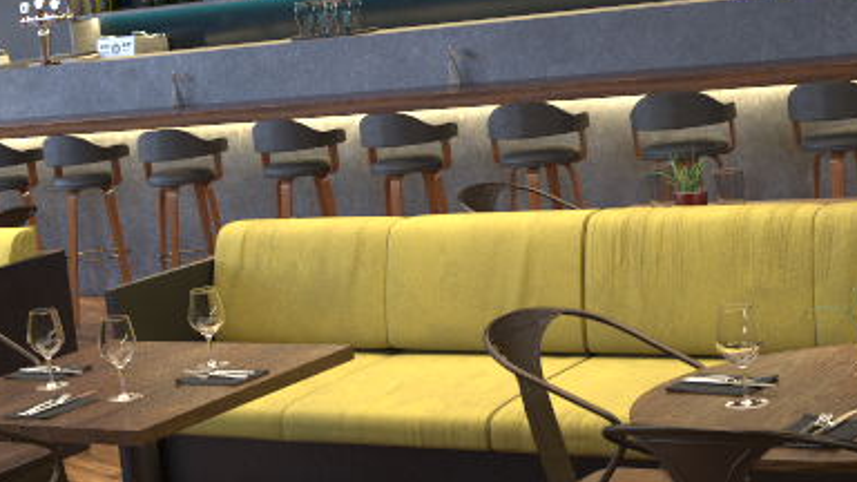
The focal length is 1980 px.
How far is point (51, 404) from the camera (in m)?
5.02
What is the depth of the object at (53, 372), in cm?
548.6
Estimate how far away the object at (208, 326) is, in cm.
532.3
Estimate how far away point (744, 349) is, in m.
4.13
